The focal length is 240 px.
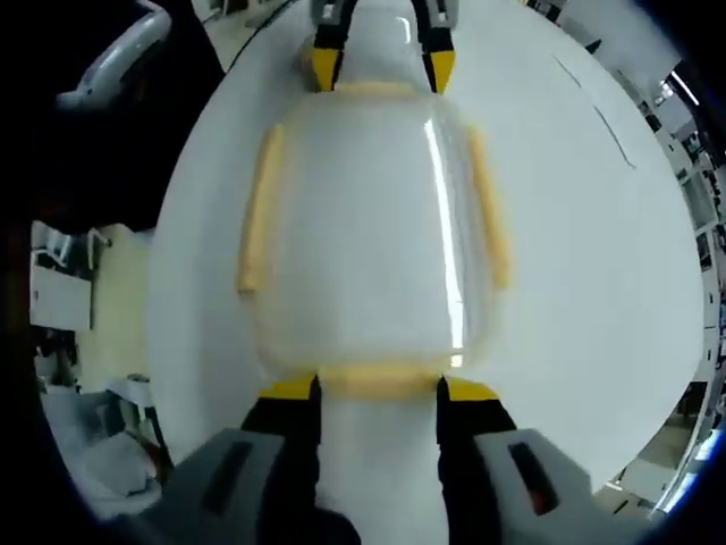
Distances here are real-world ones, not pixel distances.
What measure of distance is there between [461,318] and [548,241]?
0.307ft

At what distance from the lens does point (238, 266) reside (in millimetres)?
136

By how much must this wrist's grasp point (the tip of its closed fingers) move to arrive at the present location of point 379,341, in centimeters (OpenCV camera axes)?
(-0.9, -1.9, 0.1)

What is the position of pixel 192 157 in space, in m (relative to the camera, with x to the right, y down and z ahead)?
(-0.171, -0.111, 0.153)

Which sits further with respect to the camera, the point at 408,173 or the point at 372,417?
the point at 408,173

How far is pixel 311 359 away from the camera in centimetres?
12.7

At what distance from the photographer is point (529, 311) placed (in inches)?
5.24

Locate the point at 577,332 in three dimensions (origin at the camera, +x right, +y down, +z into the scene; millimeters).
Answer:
(155, 43, 131)

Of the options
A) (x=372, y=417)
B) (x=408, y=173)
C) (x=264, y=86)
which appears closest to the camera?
(x=372, y=417)

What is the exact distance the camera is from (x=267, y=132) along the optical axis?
0.510 ft

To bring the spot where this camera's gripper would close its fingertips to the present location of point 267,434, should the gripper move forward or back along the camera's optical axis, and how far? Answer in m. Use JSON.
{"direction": "back", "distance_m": 0.069}

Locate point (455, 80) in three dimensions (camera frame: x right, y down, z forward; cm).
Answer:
(8.2, -20.0, 17.3)

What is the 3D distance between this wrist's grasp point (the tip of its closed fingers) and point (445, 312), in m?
0.045

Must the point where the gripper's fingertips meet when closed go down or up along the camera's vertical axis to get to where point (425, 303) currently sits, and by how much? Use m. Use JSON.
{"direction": "up", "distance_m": 0.040}

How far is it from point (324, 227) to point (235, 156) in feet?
0.354

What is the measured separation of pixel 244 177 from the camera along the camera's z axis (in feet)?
0.484

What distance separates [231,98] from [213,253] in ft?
0.600

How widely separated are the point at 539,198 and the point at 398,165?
114 millimetres

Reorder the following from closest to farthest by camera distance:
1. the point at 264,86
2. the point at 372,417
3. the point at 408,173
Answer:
the point at 372,417, the point at 408,173, the point at 264,86

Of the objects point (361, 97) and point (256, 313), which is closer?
point (256, 313)

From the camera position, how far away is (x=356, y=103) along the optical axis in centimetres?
16.0

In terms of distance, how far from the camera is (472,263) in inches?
5.41

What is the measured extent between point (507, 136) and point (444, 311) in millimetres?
163

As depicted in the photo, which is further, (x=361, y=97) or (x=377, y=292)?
(x=361, y=97)

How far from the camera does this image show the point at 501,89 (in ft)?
0.573

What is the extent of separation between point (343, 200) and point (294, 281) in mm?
58

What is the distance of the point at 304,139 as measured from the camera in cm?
15.2
